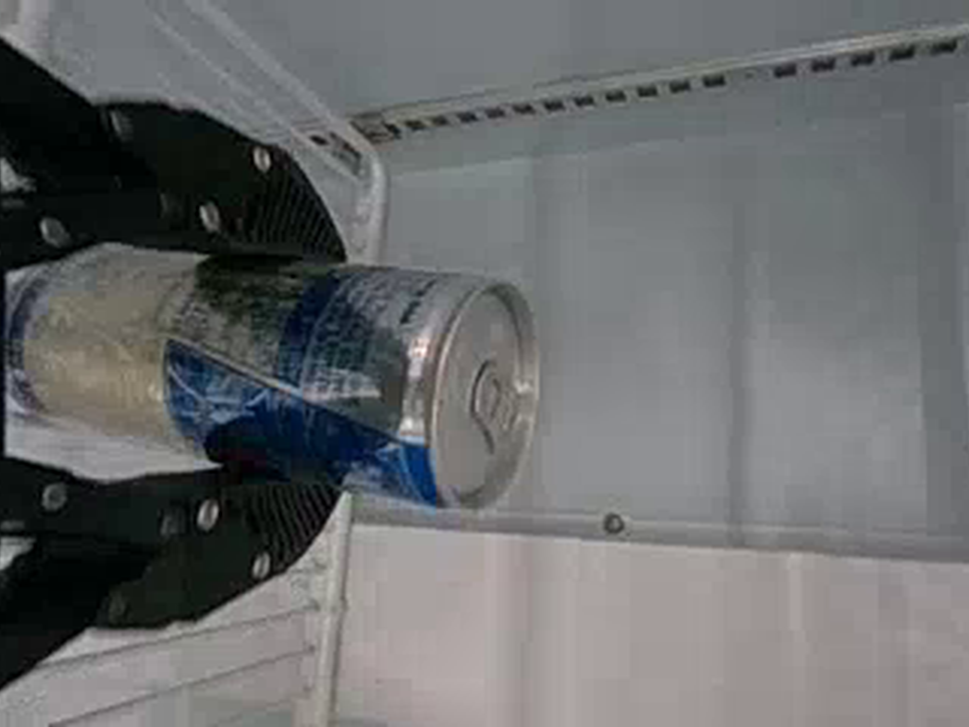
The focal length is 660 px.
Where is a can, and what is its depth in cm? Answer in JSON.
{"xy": [334, 374], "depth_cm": 13.5}
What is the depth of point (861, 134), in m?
0.29
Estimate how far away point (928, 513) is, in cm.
25.6
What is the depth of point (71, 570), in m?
0.11
